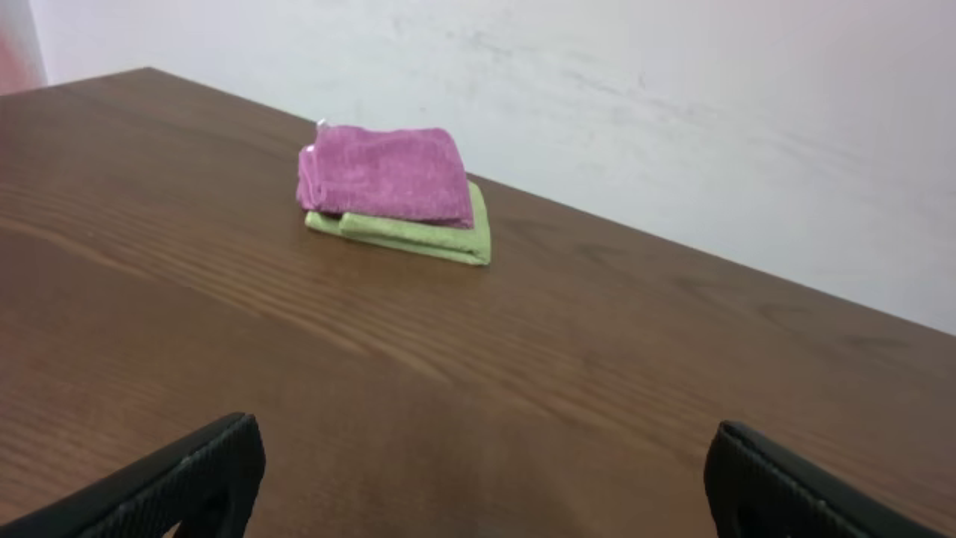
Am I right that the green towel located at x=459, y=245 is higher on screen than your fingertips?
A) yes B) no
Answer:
A)
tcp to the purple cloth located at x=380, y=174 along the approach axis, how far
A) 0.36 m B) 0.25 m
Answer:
A)
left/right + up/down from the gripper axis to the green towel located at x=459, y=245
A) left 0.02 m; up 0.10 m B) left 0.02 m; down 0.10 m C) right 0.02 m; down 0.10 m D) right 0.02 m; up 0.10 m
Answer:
B)
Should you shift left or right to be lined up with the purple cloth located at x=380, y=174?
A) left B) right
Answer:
A)
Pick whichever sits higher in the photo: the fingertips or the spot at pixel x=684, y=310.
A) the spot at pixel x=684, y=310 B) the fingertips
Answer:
A)
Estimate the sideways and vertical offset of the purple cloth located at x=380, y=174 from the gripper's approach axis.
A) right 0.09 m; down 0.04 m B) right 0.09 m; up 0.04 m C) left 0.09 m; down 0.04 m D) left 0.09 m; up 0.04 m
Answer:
C)
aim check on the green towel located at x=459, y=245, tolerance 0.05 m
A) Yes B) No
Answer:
B)
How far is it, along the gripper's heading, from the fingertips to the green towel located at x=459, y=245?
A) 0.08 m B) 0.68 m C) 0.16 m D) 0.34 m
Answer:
D)
